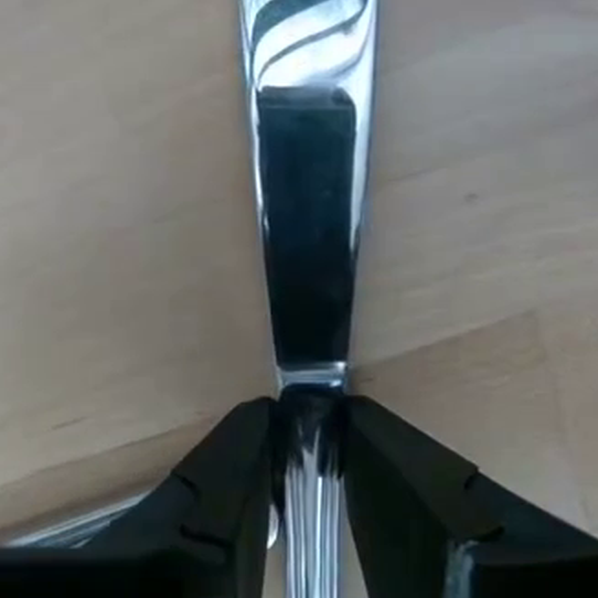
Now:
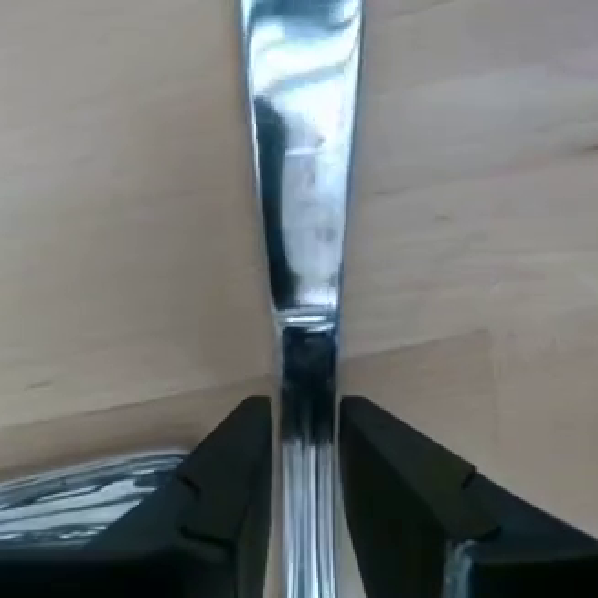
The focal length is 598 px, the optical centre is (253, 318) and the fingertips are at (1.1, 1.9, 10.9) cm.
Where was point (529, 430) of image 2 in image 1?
out of view
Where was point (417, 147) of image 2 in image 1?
[433, 119]
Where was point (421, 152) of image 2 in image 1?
[438, 124]
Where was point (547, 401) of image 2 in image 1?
out of view
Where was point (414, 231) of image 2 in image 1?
[440, 212]
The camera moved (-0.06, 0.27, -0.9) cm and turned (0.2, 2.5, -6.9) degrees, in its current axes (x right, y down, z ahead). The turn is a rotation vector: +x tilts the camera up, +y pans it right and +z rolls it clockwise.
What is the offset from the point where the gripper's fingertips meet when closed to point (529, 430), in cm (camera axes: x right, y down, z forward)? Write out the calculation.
In image 1: out of view, so can't triangulate
Depth: about 12.0 cm
Right of the camera = (x - centre x) * depth / focal length = (529 - 253) * 12.0 / 598 = 5.5 cm
Down from the camera = (y - centre y) * depth / focal length = (430 - 318) * 12.0 / 598 = 2.2 cm
From the fingertips = (right, down, depth) - fingertips = (5.5, 2.2, 12.0) - (1.1, 1.9, 10.9) = (4.4, 0.3, 1.1) cm
Between the fingers? maybe
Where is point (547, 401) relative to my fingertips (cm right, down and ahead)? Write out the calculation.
In image 1: out of view, so can't triangulate
Depth: about 11.8 cm
Right of the camera = (x - centre x) * depth / focal length = (547 - 253) * 11.8 / 598 = 5.8 cm
Down from the camera = (y - centre y) * depth / focal length = (401 - 318) * 11.8 / 598 = 1.6 cm
From the fingertips = (right, down, depth) - fingertips = (5.8, 1.6, 11.8) - (1.1, 1.9, 10.9) = (4.7, -0.3, 0.9) cm
Between the fingers? maybe
